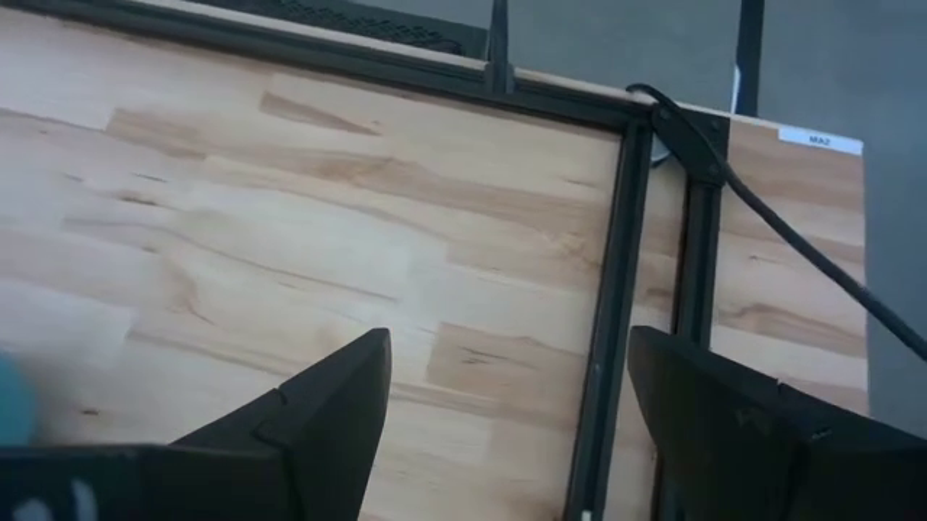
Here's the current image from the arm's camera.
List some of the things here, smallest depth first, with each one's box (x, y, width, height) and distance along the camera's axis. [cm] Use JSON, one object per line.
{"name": "teal round object", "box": [0, 353, 36, 93], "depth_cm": 30.6}
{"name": "black metal frame", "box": [0, 0, 730, 521], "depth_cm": 36.6}
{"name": "black metal frame", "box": [734, 0, 31, 117], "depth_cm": 148.6}

